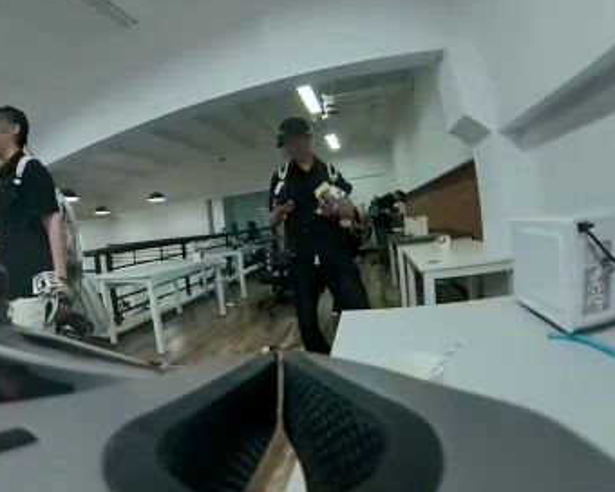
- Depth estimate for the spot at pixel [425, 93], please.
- 3.04 meters.
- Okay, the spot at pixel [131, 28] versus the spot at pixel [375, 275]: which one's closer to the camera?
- The spot at pixel [131, 28].
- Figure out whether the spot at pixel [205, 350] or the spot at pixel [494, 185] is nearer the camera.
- The spot at pixel [494, 185].
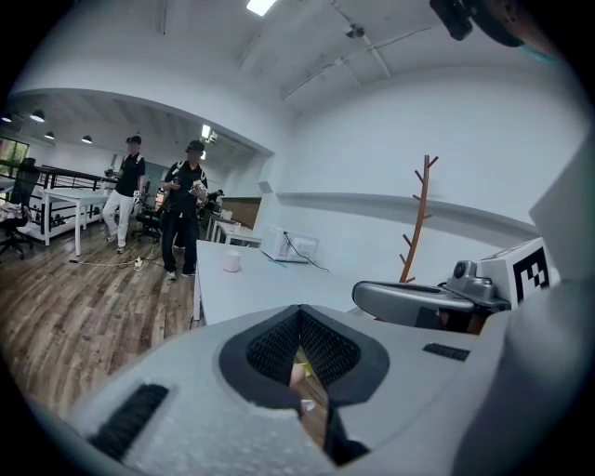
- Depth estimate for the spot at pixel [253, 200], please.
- 3.34 meters.
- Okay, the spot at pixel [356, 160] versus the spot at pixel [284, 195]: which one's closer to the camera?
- The spot at pixel [356, 160].
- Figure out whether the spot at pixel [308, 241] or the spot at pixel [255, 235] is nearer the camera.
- The spot at pixel [308, 241].
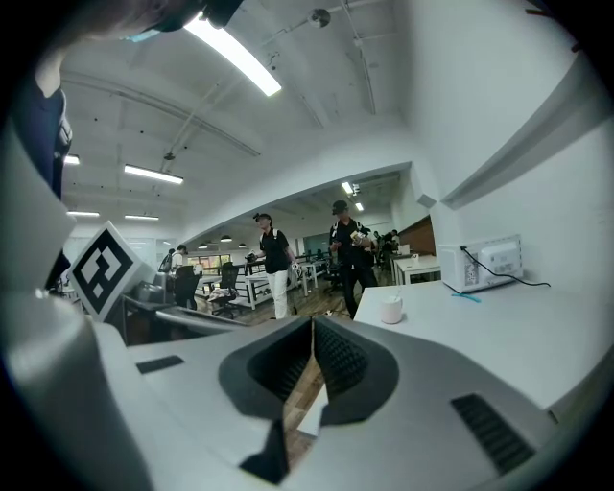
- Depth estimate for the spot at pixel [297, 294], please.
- 3.69 meters.
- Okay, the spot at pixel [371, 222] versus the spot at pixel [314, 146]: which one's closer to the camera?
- The spot at pixel [314, 146].
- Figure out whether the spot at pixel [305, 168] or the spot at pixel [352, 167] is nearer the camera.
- The spot at pixel [352, 167].
